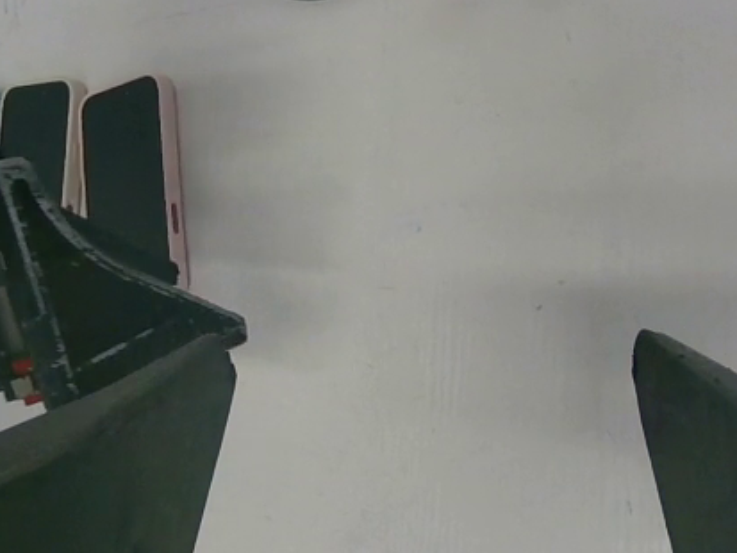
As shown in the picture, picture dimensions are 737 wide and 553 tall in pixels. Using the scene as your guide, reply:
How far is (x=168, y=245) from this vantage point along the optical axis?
0.44 m

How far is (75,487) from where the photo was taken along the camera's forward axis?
0.09 m

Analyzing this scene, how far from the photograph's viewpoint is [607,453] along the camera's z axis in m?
0.32

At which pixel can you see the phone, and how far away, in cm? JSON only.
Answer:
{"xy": [131, 170], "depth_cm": 46.2}

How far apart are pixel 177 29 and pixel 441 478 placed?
32.7 centimetres

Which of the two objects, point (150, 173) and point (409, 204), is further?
point (150, 173)

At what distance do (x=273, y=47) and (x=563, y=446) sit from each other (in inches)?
11.15

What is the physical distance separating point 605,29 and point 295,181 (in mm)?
190

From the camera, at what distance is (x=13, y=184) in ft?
0.79

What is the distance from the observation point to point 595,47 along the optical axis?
0.33 m

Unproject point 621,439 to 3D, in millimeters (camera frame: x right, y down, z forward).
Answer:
(118, 76, 316)

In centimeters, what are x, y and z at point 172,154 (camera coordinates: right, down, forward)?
(-12.3, -7.8, 45.5)

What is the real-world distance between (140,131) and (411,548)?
1.001 ft

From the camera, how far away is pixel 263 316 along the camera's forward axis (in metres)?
0.42

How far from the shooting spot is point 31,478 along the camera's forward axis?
0.268 ft

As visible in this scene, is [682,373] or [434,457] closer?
[682,373]

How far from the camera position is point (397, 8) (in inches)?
15.18

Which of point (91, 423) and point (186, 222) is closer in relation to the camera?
point (91, 423)
